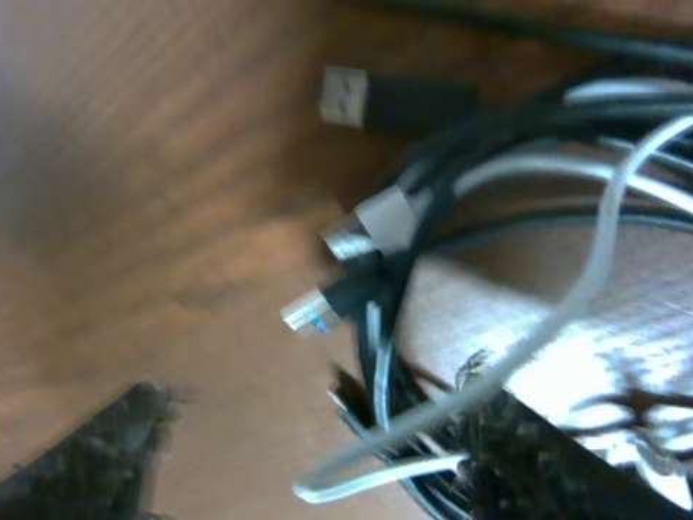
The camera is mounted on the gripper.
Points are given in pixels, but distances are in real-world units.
Find the distance between the point at (670, 288) and the point at (110, 496).

Roughly 129 mm

How much distance separates the camera from the point at (487, 213)?

Roughly 130 mm

Given the point at (110, 496) and the point at (465, 231), return the one farther from the camera.

The point at (465, 231)

The point at (591, 325) from the point at (210, 461), distance?

Roughly 149 mm

How far away does the point at (591, 325) sit from the point where this was shot?

Roughly 127 mm

Less than 300 mm between the lens and the point at (210, 461)?

Yes

